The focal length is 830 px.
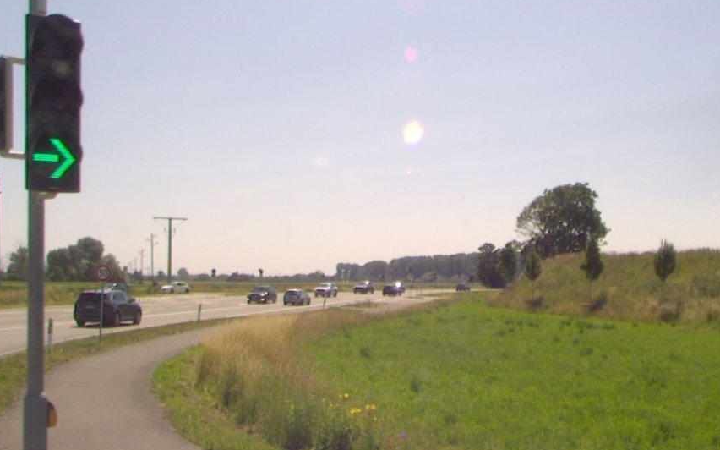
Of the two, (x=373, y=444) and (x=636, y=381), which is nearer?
(x=373, y=444)

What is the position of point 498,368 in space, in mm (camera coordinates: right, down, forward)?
(4660, 4649, 27423)

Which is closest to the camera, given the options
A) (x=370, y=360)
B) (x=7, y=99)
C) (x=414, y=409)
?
(x=7, y=99)

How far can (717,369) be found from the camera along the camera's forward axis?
95.8 feet

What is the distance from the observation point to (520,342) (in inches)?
1619

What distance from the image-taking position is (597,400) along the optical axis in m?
20.3

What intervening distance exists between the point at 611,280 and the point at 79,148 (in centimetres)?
7230

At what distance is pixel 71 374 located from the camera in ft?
67.3

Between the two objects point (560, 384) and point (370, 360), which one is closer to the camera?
point (560, 384)

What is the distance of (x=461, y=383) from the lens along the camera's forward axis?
78.9ft

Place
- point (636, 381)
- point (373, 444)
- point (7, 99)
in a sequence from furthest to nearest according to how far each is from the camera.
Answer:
point (636, 381) > point (373, 444) > point (7, 99)

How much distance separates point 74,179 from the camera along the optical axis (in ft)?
18.9

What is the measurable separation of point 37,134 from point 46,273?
93cm

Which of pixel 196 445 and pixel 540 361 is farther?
pixel 540 361

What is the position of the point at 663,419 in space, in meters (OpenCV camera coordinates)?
(6.83, 4.17, 18.03)

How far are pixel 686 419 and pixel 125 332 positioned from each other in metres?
24.5

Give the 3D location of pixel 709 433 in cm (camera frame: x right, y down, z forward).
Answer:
(692, 396, 1584)

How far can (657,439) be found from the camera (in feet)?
51.0

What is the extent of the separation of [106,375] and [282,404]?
9978 millimetres

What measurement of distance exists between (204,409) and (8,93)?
10.2m

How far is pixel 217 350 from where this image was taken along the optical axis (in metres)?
19.3

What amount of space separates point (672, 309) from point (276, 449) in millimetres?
54416

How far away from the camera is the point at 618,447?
14.8 metres
